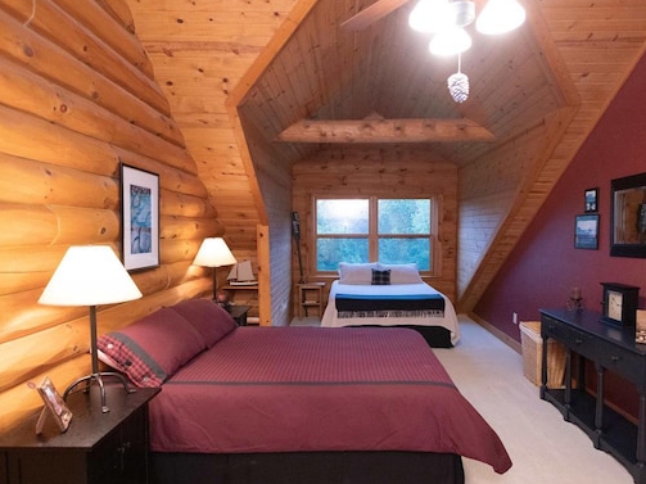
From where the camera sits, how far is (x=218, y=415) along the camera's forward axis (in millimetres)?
2021

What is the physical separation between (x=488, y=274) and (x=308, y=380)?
420cm

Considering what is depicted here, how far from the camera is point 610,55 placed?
2.92m

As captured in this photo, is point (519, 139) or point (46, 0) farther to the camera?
point (519, 139)

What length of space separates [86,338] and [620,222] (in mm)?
3613

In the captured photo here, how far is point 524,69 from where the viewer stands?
3311 millimetres

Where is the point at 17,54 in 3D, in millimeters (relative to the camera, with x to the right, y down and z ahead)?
(-1266, -774, 1904)

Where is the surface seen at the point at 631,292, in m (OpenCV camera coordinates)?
(2.04, 0.33, 2.66)

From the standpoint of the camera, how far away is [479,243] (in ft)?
18.1

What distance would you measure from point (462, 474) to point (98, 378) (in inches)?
69.8

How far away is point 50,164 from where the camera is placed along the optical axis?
2.10 m

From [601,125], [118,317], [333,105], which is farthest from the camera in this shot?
[333,105]

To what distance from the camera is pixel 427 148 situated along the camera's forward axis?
21.8 feet

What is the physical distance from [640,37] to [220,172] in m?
3.31

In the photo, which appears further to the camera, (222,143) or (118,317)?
(222,143)

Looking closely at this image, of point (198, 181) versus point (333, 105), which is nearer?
point (198, 181)

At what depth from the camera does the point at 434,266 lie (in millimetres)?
6807

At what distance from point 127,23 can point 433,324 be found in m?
3.99

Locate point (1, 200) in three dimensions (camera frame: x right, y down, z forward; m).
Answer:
(-1.28, -0.16, 1.81)

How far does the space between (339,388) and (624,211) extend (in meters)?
2.51

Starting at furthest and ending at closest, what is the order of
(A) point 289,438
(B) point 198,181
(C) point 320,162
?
(C) point 320,162 → (B) point 198,181 → (A) point 289,438

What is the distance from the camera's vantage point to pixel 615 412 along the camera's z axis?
9.69ft

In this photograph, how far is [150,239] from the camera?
303cm
